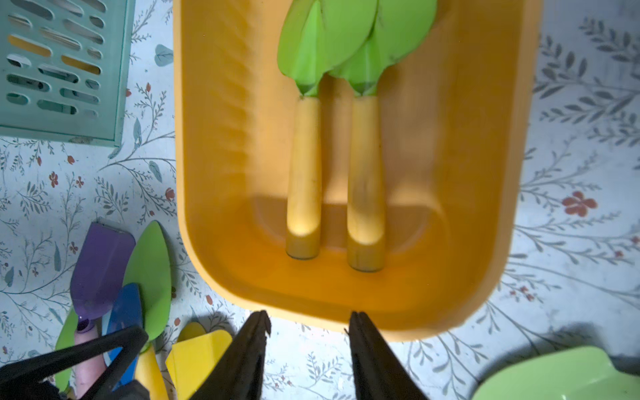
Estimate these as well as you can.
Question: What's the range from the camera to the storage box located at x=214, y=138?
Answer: That's 6.1in.

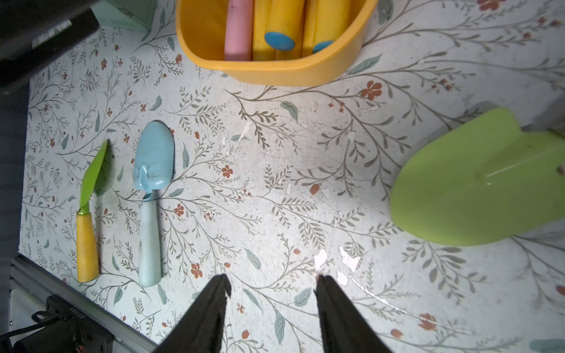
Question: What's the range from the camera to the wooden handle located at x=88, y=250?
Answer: That's 12.2in.

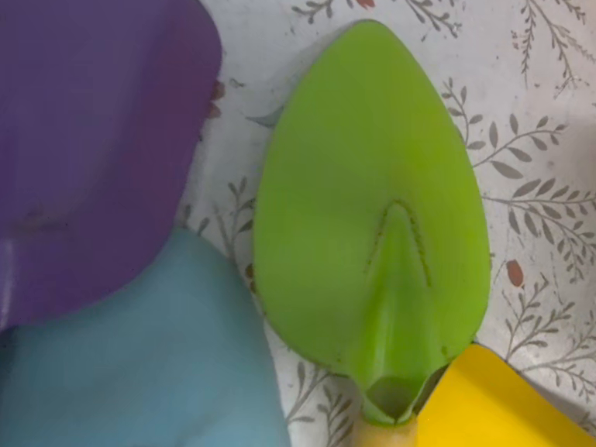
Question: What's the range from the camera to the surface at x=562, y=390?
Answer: That's 6.8in.

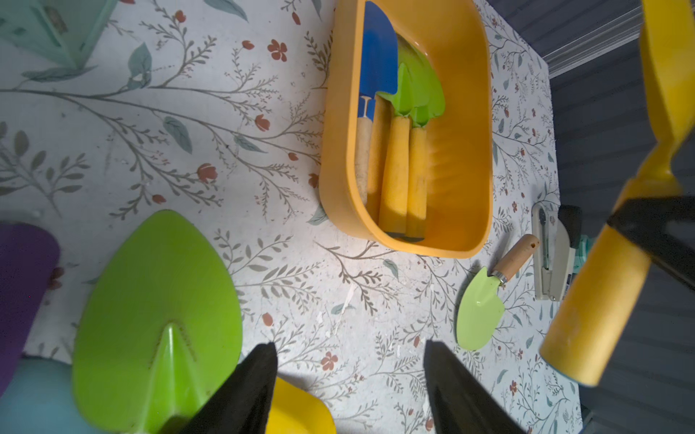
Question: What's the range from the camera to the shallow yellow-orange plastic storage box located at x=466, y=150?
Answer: That's 10.1in.

